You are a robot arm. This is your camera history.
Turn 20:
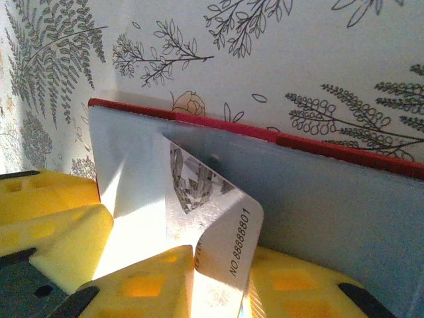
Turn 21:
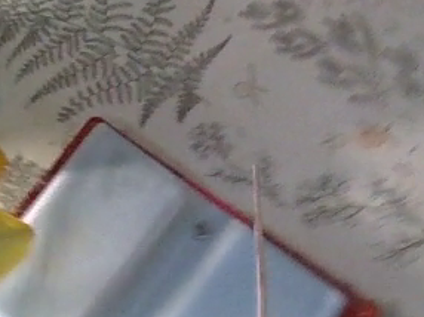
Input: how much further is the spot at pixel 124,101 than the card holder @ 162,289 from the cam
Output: 5cm
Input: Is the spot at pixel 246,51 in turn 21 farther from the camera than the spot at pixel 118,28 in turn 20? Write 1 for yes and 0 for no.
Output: 1
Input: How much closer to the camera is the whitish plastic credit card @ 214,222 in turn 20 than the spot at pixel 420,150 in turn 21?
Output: 15cm
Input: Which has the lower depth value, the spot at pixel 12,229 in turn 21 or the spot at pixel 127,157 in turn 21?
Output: the spot at pixel 12,229 in turn 21
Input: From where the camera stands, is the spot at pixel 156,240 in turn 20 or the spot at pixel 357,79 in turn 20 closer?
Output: the spot at pixel 357,79 in turn 20
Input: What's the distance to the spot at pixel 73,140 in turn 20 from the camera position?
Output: 17cm
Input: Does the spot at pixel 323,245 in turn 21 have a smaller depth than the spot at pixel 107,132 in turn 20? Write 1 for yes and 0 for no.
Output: 0
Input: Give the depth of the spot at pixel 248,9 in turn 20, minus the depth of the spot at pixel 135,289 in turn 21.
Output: -16cm
